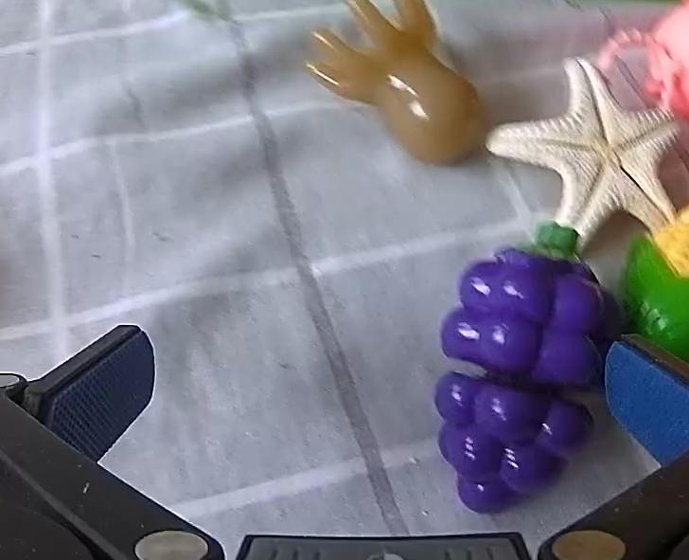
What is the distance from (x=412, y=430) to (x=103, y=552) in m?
0.121

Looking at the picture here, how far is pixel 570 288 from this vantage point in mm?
150

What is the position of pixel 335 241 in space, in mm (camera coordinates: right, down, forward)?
(-3, -11, 202)

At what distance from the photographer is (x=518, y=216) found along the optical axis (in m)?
0.212

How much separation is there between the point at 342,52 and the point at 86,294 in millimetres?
103

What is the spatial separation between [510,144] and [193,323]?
10.5 cm

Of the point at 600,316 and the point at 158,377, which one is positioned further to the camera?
the point at 158,377

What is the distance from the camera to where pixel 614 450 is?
0.175 metres

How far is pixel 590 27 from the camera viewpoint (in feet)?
0.836

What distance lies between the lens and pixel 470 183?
0.217 meters

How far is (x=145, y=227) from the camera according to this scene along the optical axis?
19.8 centimetres

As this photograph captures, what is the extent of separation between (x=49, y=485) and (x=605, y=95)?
0.194m

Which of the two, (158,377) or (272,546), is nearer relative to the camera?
(272,546)

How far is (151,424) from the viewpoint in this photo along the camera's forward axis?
17.1cm

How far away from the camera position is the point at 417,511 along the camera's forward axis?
166 millimetres

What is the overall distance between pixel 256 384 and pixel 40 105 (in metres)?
0.120

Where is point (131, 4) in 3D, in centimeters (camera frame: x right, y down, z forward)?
(-8.1, -10.0, 24.2)

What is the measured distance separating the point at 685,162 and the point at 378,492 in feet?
0.513

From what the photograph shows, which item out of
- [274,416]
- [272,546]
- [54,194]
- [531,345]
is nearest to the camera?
[272,546]

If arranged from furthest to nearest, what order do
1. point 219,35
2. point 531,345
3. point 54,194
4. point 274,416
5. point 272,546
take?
point 219,35, point 54,194, point 274,416, point 531,345, point 272,546

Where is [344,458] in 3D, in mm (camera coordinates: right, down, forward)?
(0, 44, 172)

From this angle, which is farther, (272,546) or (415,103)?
(415,103)

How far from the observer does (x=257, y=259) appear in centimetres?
19.7
